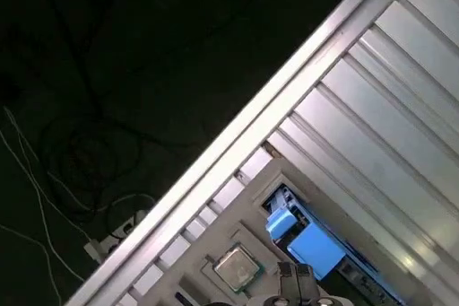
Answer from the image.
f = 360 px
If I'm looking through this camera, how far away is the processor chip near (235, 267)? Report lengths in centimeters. 33.3 cm
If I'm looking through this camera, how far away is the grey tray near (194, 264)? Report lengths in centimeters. 34.4 cm
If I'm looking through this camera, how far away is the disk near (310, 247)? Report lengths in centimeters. 19.4 cm
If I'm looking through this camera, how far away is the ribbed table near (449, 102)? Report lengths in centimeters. 35.4 cm
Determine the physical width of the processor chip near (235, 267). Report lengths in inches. 1.5 in
